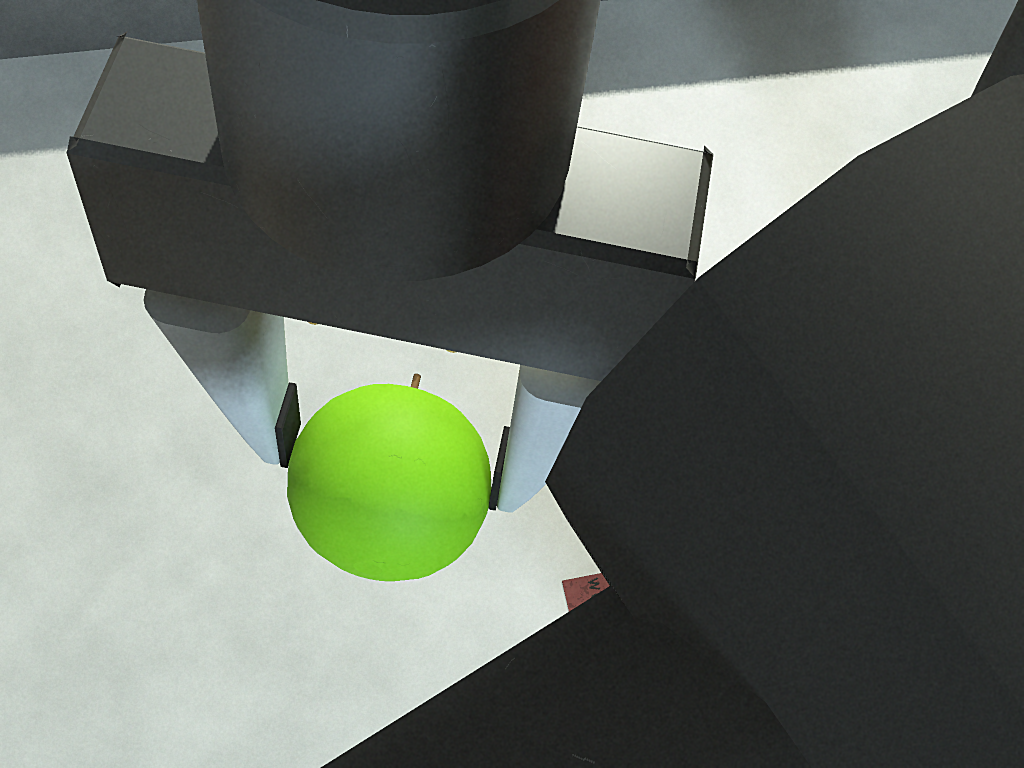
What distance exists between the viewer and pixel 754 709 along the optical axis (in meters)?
0.167

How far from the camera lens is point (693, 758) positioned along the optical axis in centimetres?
16.9

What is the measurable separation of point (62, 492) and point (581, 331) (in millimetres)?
561

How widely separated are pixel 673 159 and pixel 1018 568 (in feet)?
0.534

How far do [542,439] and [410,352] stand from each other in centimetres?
48.3

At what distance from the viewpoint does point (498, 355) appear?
0.321m

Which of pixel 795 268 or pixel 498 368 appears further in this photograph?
pixel 498 368

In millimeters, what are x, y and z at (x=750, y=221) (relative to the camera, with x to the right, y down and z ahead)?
(153, -104, 875)

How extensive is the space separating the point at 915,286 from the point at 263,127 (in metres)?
0.128

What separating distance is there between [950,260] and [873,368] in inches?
0.59

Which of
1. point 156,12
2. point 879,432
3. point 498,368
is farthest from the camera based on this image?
point 156,12

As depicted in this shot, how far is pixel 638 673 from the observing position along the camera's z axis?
0.591 feet

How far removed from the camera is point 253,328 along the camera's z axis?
342mm

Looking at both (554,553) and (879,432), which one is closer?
(879,432)

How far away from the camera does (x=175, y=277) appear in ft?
1.043

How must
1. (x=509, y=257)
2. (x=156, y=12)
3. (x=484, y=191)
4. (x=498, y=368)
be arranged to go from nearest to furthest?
(x=484, y=191) < (x=509, y=257) < (x=498, y=368) < (x=156, y=12)

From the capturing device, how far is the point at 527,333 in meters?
0.311

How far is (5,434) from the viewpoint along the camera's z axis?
80.4 centimetres

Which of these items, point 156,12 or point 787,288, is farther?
point 156,12

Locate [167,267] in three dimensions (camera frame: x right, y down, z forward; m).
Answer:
(-0.079, -0.027, 0.315)

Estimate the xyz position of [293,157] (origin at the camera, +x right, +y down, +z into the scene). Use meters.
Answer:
(-0.039, -0.040, 0.242)

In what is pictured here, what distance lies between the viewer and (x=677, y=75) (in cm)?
92.5

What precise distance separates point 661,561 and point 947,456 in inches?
1.63
